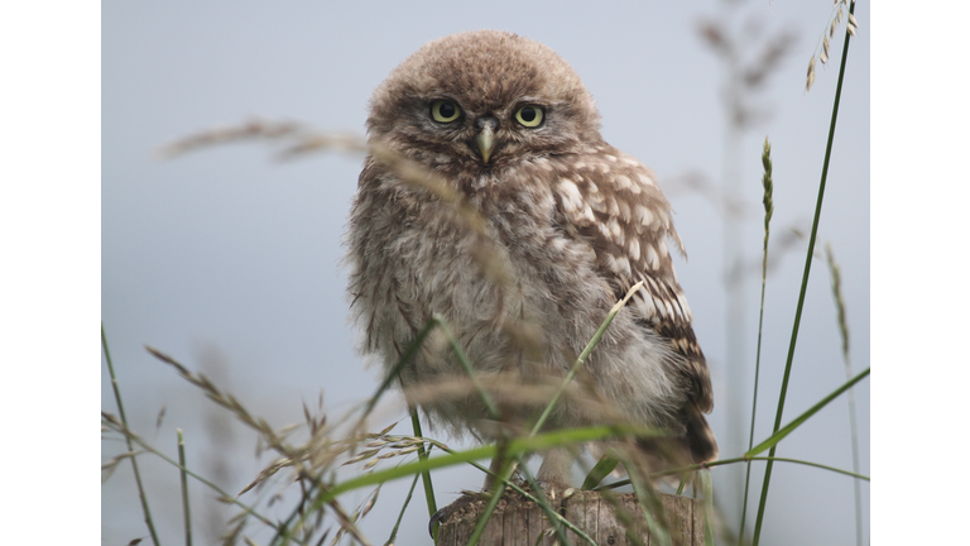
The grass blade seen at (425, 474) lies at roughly 40.1 cm from the camera.
